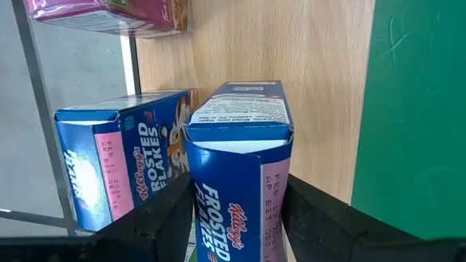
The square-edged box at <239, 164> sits 1.1 in from the gripper's fingertips.
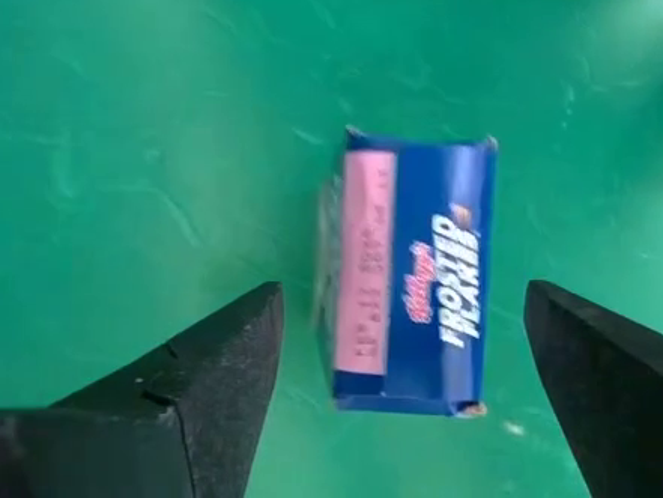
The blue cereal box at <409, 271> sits 0.5 in from the gripper's fingertips.
